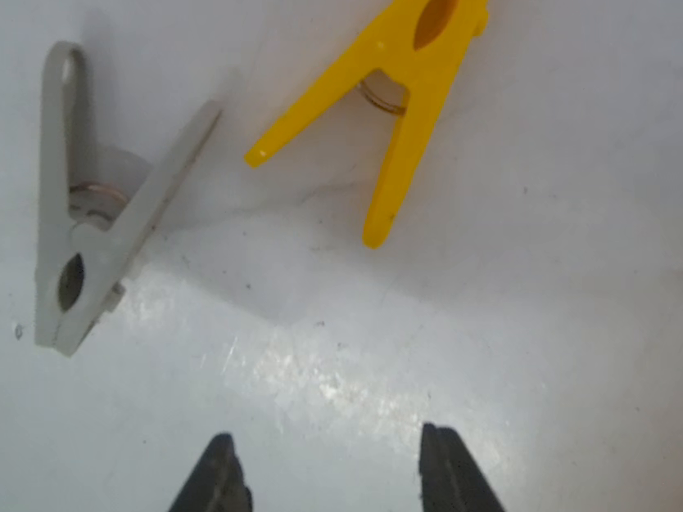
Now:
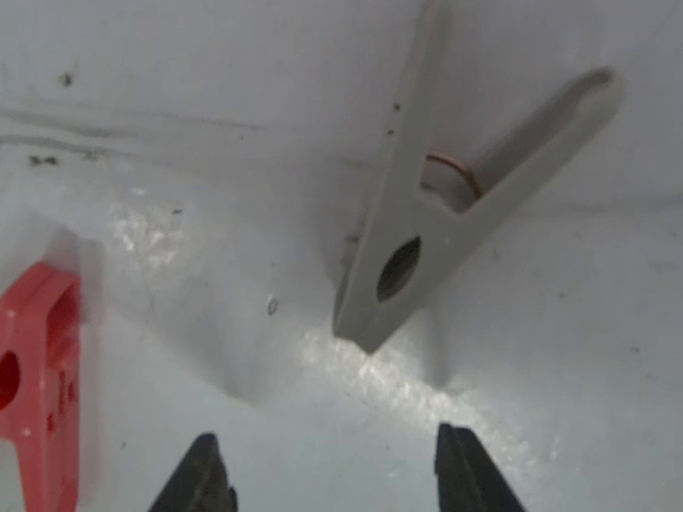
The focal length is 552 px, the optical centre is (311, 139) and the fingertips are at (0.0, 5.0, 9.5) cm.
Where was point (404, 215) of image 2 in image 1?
[62, 239]
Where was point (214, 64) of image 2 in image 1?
out of view
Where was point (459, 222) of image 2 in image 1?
[107, 238]
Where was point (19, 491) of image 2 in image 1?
out of view
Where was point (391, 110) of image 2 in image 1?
[40, 158]
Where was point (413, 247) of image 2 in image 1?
[77, 263]
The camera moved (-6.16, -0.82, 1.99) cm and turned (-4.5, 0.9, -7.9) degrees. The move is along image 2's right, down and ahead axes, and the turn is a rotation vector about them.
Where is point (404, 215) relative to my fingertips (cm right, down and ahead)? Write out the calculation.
Match in image 1: (62, 239)
Lens distortion: small
With the camera's turn undone = (62, 239) rotated by (4.5, -0.9, 7.9) degrees = (45, 160)
Shift in x = 45 - 404 = -359 px
Pixels from centre = 45 - 311 = -266 px
Depth = (focal length * move right - pixels from centre * move ahead) / shift = (552 * (-6.16) - (-266) * 1.99) / (-359) = (-3400.32 - (-529.34)) / (-359) = -2870.98 / (-359) = 8.0 cm
Right of the camera = (x - centre x) * depth / focal length = (404 - 311) * 8.0 / 552 = 1.3 cm
Down from the camera = (y - centre y) * depth / focal length = (215 - 139) * 8.0 / 552 = 1.1 cm
Offset = (right, down, depth) - fingertips = (1.3, 1.1, 8.0) - (0.0, 5.0, 9.5) = (1.3, -3.9, -1.5) cm
If I closed now, would that point be between the fingertips? no
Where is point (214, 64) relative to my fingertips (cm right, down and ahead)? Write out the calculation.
Match in image 1: out of view, so can't triangulate
Depth ~ 8.7 cm
Right of the camera = (x - centre x) * depth / focal length = (214 - 311) * 8.7 / 552 = -1.5 cm
Down from the camera = (y - centre y) * depth / focal length = (64 - 139) * 8.7 / 552 = -1.2 cm
Offset = (right, down, depth) - fingertips = (-1.5, -1.2, 8.7) - (0.0, 5.0, 9.5) = (-1.5, -6.2, -0.8) cm
If I closed now, would that point be between the fingertips? no
